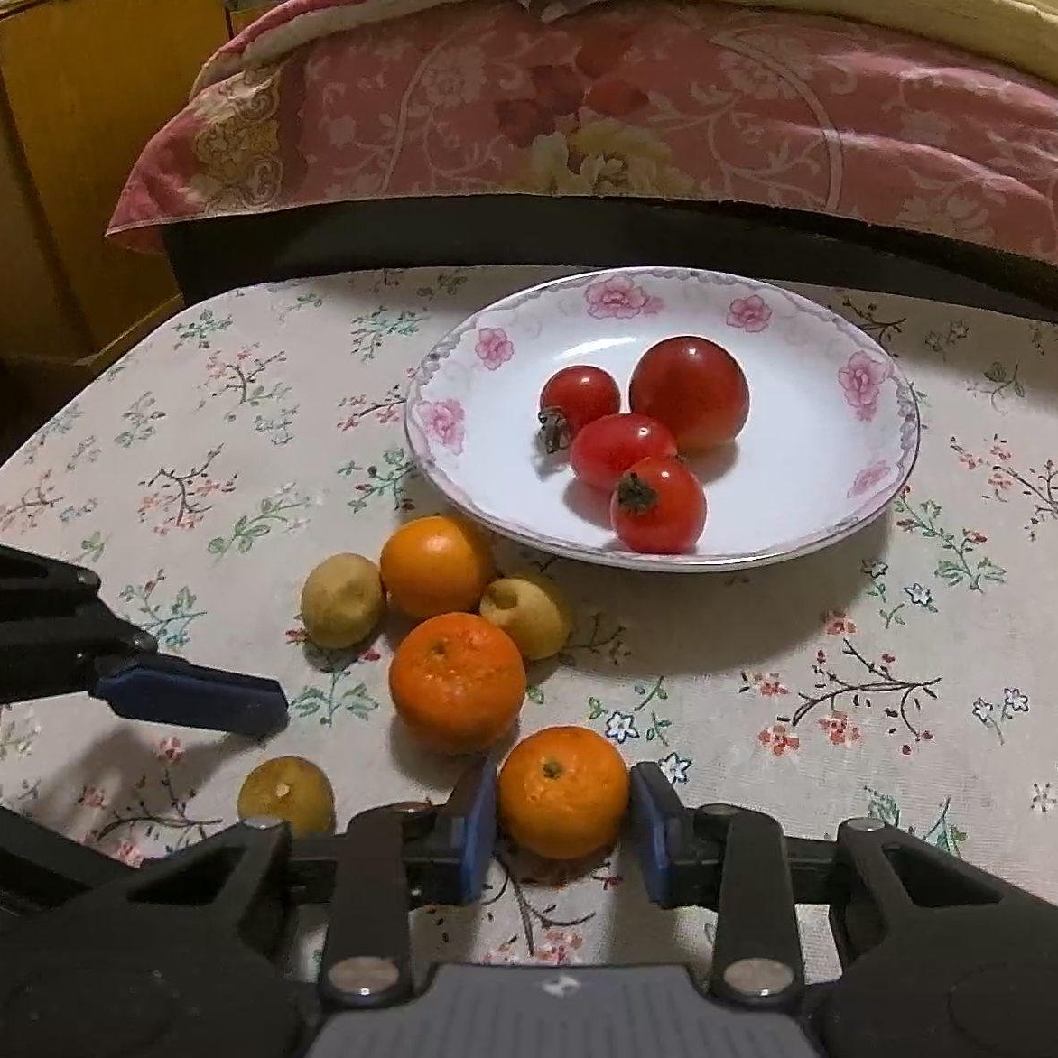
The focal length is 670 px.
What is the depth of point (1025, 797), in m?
0.154
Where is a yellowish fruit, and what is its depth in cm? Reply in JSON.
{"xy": [286, 793], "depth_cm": 15.5}
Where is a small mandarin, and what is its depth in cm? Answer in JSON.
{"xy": [563, 789], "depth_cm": 14.3}
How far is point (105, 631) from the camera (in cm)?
14.3
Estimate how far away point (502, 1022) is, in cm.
4.9
